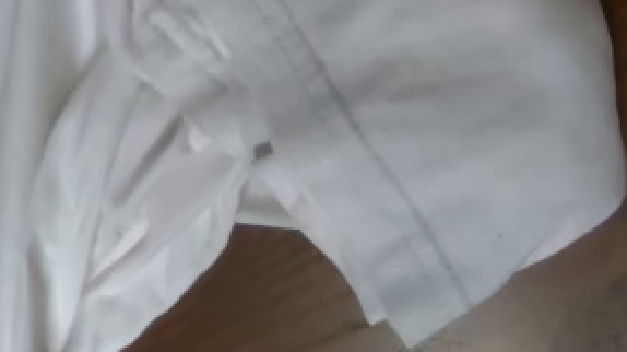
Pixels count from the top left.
In three-dimensional space, how far apart are the point at [250, 106] and the point at [136, 178]? -> 4.8cm
Is the point at [136, 178] in excess of 40cm from the lens? -> nope
What distance is there between the point at [346, 274] and the point at [403, 202]? -> 2.7cm
How far away does the point at [403, 202] sit from the point where this was shot? -> 19.4cm
How far is the point at [97, 27] away from the point at [409, 348]? -> 13.7cm
Find the depth of the point at [346, 274]. -> 20.2cm
Along the viewing direction, how far away is the point at [538, 322]? -> 21.2cm
